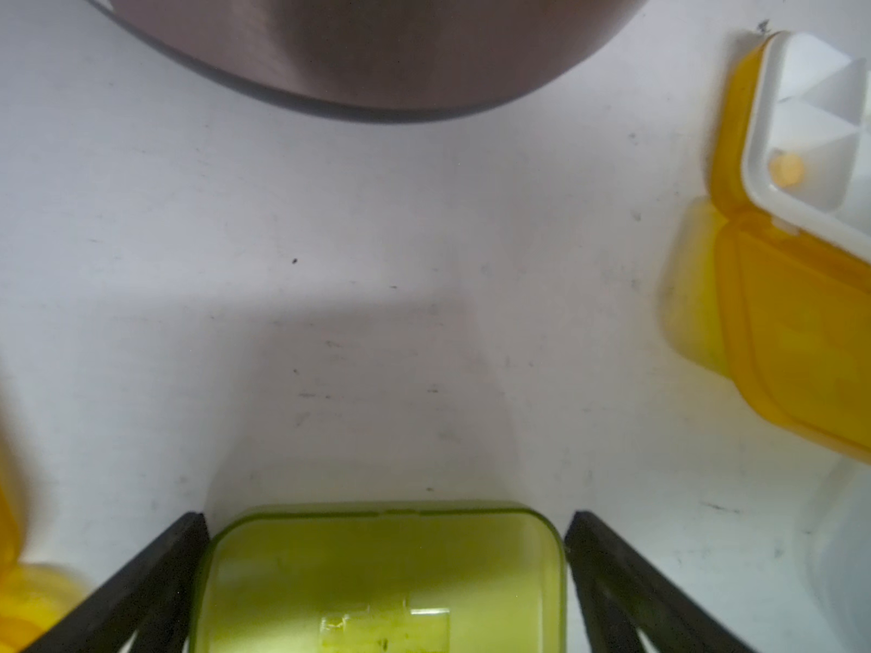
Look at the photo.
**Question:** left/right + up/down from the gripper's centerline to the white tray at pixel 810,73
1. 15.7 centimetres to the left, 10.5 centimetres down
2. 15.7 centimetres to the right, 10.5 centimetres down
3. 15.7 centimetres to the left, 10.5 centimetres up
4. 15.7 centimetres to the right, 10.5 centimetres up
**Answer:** 4

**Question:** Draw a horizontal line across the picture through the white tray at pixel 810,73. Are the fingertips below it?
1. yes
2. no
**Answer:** 1

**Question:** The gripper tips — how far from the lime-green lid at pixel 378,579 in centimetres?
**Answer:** 1.6 centimetres

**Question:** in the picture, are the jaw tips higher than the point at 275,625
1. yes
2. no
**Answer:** 1

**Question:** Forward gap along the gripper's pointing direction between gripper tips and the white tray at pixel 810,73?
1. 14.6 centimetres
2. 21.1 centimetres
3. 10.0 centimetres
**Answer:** 3

